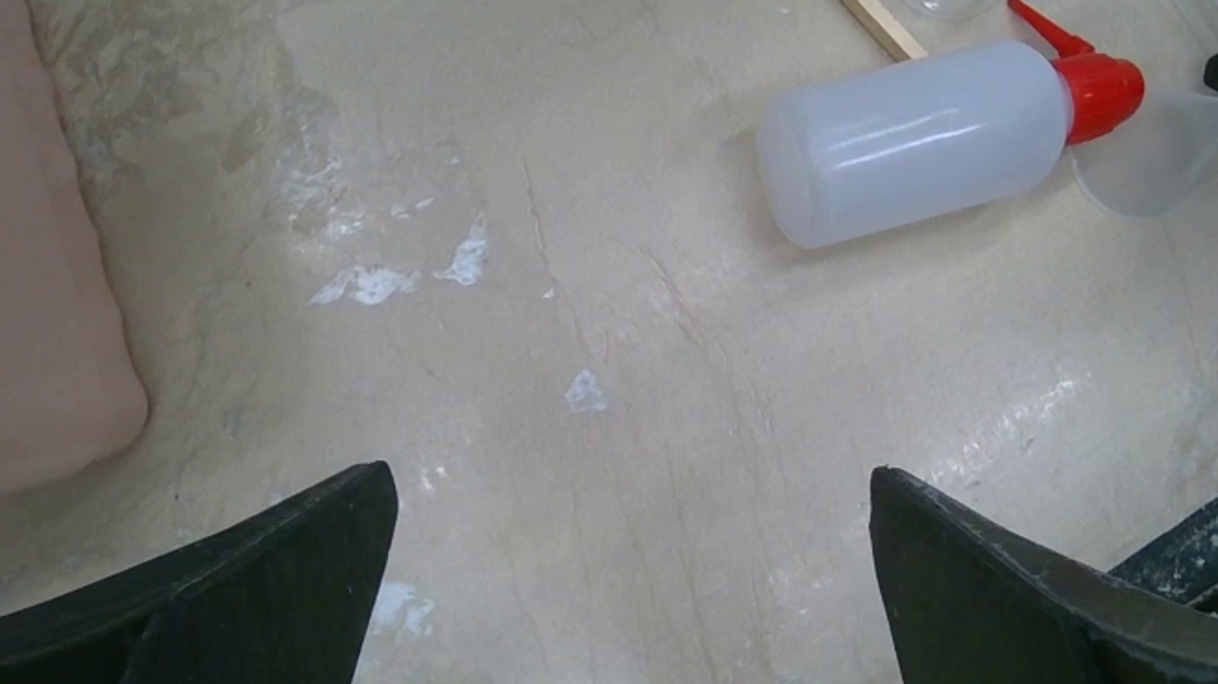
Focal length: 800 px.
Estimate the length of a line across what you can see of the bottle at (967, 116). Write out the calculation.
Real size ~ 14.3 cm
Opposite edges: (769, 200), (1108, 57)
Apparent size = sqrt((1108 - 769)**2 + (200 - 57)**2) = 368 px
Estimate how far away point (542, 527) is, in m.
0.31
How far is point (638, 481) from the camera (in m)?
0.32
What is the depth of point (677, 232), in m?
0.32
